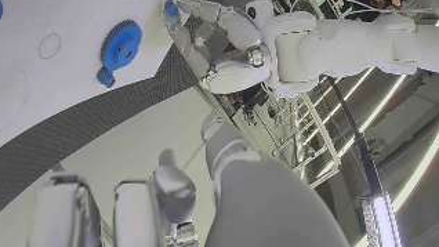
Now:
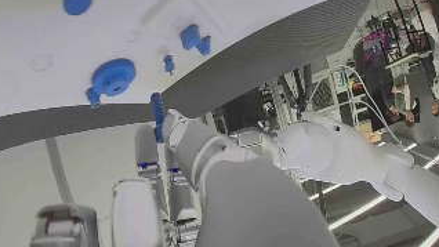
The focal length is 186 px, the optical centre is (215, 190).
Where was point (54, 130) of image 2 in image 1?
[73, 141]
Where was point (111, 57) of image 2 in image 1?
[116, 21]
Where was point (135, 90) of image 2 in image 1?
[142, 60]
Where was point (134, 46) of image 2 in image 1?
[136, 0]
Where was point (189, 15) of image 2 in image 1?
out of view
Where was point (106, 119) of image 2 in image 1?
[120, 109]
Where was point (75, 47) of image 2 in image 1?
[80, 17]
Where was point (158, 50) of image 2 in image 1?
out of view
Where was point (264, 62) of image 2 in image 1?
out of view
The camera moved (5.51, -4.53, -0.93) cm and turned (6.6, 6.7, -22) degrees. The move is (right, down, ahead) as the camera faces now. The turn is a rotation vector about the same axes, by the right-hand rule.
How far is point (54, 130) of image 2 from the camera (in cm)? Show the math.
In image 1: (73, 141)
Lens distortion: too large to triangulate
Depth by eye ≈ 25.8 cm
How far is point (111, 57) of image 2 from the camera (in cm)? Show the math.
In image 1: (116, 21)
Lens distortion: too large to triangulate
Depth by eye ≈ 18.3 cm
